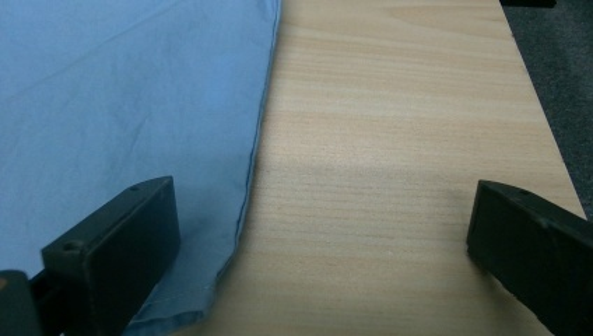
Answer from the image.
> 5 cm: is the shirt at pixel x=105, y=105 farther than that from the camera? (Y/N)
Y
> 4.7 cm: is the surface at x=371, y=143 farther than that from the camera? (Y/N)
Y
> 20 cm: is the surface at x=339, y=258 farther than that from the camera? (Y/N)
N
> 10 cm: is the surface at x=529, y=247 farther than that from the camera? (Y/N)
N
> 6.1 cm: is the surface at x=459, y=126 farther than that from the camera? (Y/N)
Y
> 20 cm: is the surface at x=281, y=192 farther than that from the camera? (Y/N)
N
